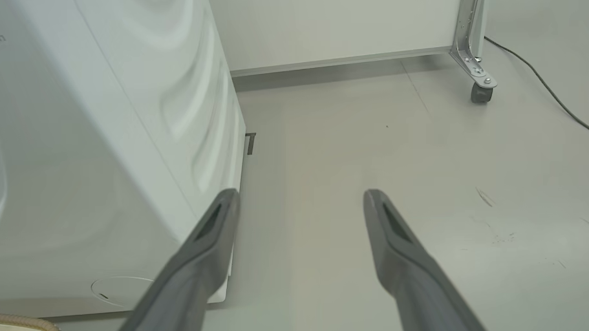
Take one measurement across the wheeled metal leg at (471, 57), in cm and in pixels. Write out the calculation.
True size ~ 24.4 cm
Edge pixels: (461, 1), (479, 102)
Size in pixels = sqrt((479 - 461)**2 + (102 - 1)**2) = 103 px
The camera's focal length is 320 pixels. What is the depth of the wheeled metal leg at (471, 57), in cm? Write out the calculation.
Depth = focal length * true size / size in pixels = 320 * 24.4 / 103 = 75.8 cm
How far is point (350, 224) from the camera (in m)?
0.545
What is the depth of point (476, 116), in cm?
71.2
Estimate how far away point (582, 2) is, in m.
1.075
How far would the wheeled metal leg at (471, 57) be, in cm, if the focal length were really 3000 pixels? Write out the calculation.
Depth = focal length * true size / size in pixels = 3000 * 24.4 / 103 = 710.7 cm
